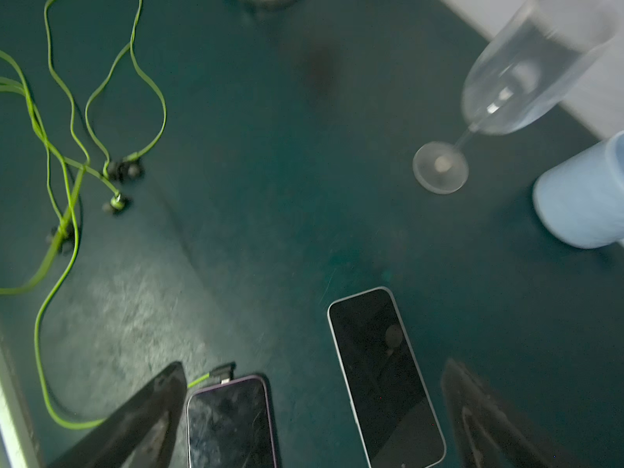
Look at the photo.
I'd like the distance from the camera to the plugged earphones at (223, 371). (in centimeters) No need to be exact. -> 25 centimeters.
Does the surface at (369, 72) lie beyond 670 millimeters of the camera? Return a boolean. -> False
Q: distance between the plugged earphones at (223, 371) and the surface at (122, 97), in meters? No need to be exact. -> 0.35 meters.
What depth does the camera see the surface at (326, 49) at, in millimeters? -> 406 millimeters.
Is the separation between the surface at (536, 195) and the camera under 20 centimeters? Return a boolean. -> False
